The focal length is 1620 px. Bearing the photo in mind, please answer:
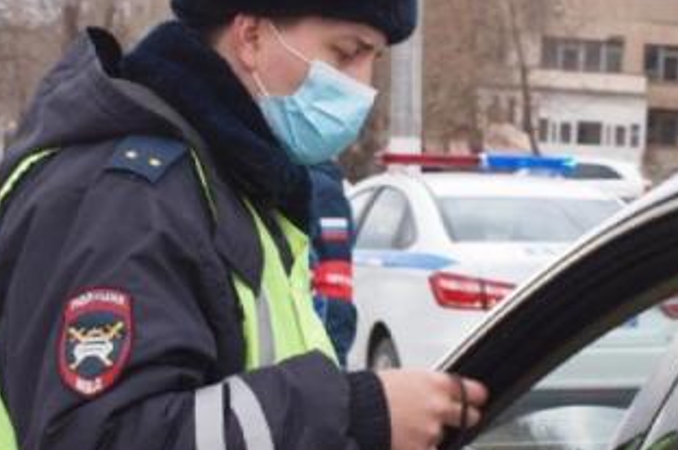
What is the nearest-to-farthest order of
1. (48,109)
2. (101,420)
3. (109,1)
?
(101,420), (48,109), (109,1)

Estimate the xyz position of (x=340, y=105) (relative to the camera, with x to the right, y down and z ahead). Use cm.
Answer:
(0, -17, 226)

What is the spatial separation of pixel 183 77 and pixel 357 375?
47cm

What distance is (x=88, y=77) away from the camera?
209 centimetres

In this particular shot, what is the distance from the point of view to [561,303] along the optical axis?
253cm

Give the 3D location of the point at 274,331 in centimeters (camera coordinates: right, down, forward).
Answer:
(-8, 13, 203)

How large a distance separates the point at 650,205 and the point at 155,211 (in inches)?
28.6

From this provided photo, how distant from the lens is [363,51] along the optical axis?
2.23 meters

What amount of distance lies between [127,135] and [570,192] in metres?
8.56

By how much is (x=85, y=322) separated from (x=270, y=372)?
229 millimetres

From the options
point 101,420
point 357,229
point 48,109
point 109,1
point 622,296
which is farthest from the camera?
point 109,1

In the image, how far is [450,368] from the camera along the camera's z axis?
2.72m

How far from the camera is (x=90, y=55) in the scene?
2152 millimetres

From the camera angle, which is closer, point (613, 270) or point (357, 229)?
point (613, 270)

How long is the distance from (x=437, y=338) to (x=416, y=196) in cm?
117

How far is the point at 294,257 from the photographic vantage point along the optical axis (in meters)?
2.16

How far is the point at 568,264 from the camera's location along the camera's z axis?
96.9 inches

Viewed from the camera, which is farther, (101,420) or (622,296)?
(622,296)

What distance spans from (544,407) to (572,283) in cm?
64

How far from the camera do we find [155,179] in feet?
6.32

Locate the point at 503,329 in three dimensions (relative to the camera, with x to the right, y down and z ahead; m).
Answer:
(0.26, 0.17, 2.63)

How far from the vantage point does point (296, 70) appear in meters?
2.16
